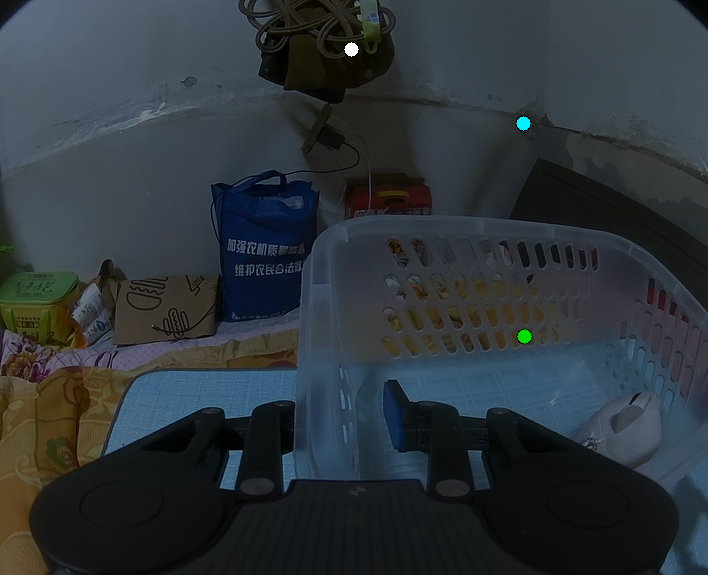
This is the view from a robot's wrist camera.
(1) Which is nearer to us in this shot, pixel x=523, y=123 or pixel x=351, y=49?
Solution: pixel x=351, y=49
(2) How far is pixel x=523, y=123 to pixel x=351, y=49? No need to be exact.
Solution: 796mm
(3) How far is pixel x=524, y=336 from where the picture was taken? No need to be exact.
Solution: 247mm
